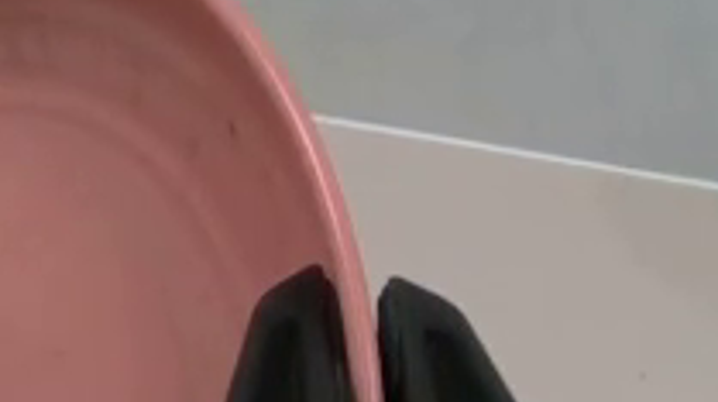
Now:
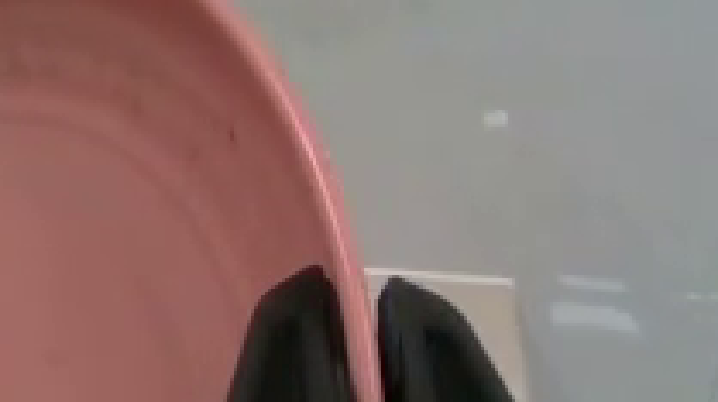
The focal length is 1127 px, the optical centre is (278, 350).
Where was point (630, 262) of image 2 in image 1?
out of view
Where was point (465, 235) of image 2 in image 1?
[691, 128]
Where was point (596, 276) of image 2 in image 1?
out of view
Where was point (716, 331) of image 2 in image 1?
out of view
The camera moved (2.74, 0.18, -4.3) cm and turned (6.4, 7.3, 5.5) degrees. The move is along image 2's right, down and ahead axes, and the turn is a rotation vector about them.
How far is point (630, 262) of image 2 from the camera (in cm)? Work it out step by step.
Same point in image 1: out of view, so can't triangulate
Depth ≈ 78.3 cm
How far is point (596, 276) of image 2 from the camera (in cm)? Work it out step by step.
Same point in image 1: out of view, so can't triangulate
Depth ≈ 79.5 cm
